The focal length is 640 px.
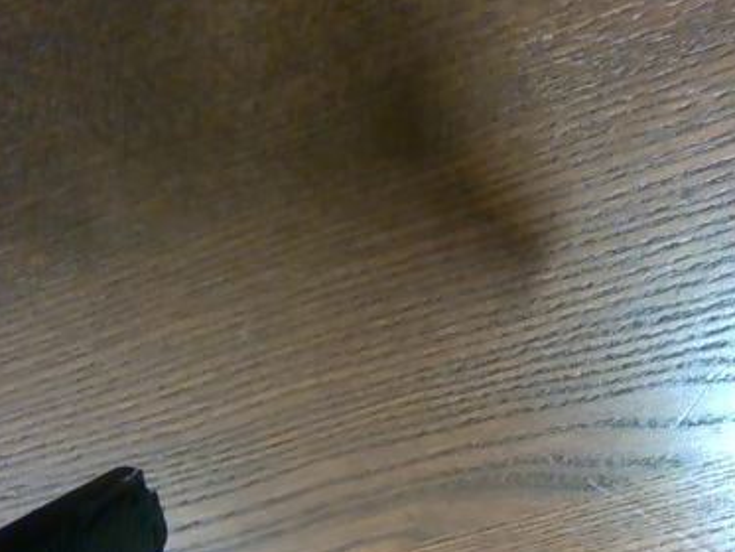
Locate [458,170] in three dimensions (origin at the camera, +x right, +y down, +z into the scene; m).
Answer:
(0.019, -0.021, 0.128)

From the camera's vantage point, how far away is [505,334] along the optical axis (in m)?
0.137

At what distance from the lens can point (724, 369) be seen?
0.132m

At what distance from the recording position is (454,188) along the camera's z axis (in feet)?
0.425

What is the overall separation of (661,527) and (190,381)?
0.380 ft

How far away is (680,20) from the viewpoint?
0.374 feet

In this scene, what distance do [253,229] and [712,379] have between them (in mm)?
105

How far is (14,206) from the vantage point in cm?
14.5

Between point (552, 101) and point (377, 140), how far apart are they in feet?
0.117

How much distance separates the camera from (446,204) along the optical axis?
0.131 metres

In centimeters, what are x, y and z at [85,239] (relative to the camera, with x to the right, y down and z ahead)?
(-5.9, -0.8, 14.5)

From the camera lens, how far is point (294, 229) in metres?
0.137

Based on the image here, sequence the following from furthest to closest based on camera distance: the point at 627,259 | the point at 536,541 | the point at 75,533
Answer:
the point at 536,541 > the point at 627,259 > the point at 75,533

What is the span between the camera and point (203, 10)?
127 millimetres

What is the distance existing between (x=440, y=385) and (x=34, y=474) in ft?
0.331

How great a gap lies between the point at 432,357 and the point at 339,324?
0.022 meters

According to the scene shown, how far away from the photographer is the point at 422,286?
0.449ft

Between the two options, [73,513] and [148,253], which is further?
[148,253]

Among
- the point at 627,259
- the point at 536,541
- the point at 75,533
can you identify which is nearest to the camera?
the point at 75,533

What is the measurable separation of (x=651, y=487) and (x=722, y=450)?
1.8 centimetres

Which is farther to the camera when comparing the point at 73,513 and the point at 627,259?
the point at 627,259

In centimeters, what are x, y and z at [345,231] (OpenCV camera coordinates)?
(-0.4, -0.9, 13.6)

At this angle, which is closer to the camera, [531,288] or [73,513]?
[73,513]
